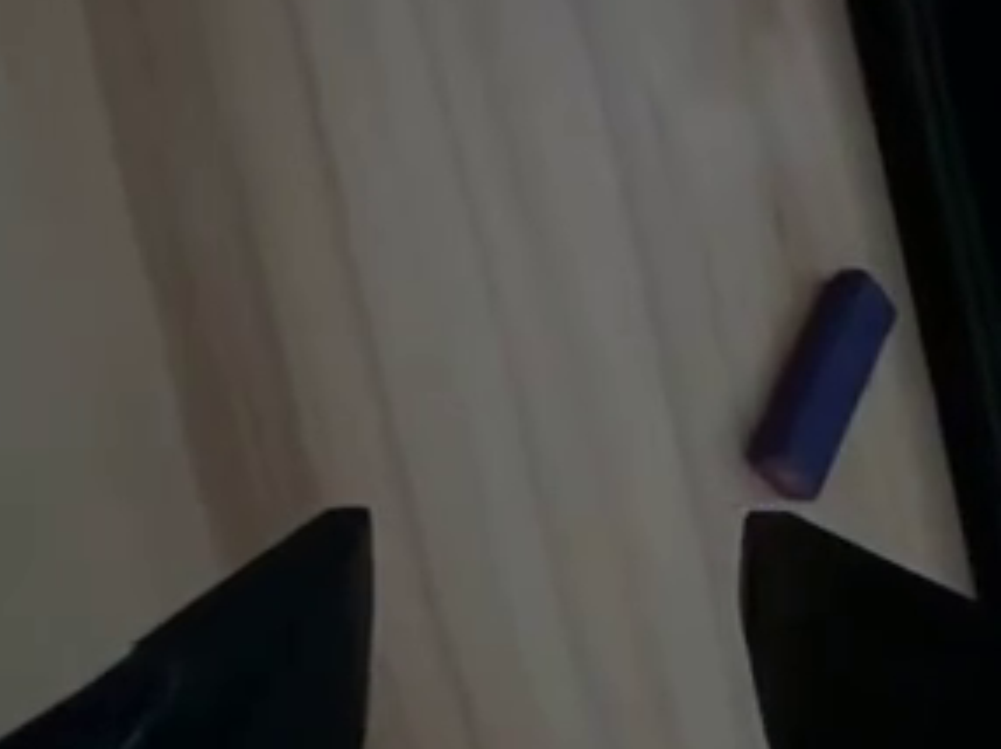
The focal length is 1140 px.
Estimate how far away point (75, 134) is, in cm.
23.7
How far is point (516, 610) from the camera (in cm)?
29.0
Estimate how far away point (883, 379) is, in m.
0.39
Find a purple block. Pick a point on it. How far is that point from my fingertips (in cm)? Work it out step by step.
Where the fingertips would meet: at (557, 552), depth ~ 10.9 cm
Purple block: at (848, 327), depth ~ 35.7 cm
Forward = object depth - fingertip depth = 35.7 - 10.9 = 24.8 cm
Right of the fingertips ~ 11.6 cm
Down from the fingertips ~ -2.9 cm
Distance = sqrt(forward**2 + right**2 + down**2) = sqrt(24.8**2 + 11.6**2 + (-2.9)**2) = 27.5 cm
